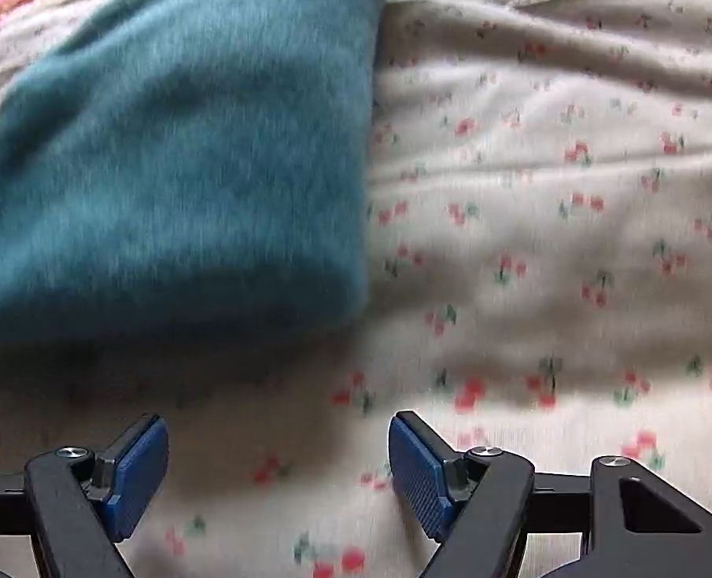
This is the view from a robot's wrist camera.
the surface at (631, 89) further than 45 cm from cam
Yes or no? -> no
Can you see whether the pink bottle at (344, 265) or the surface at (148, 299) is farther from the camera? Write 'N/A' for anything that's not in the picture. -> N/A
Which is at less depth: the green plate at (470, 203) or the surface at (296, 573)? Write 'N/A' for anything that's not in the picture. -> N/A
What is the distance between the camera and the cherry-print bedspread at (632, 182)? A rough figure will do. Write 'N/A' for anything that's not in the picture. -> Around 21 cm.
